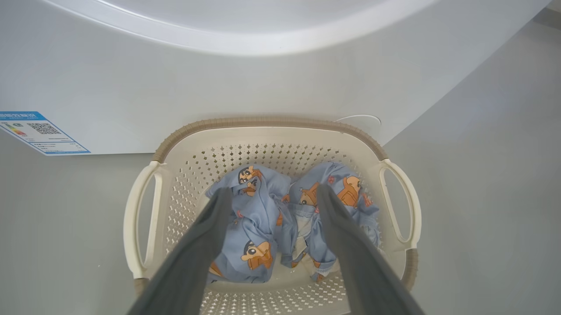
Comparing the spot at pixel 357,74 and the spot at pixel 368,96, the smaller distance from the camera belongs to the spot at pixel 357,74.
The camera's distance to the spot at pixel 427,73 is greater than its distance to the spot at pixel 253,47 by 4.1 centimeters.
From the viewpoint of this photo, the spot at pixel 458,73 is 23.1 centimeters away.
The distance between the lens and the spot at pixel 342,165 is 26.4 centimeters.
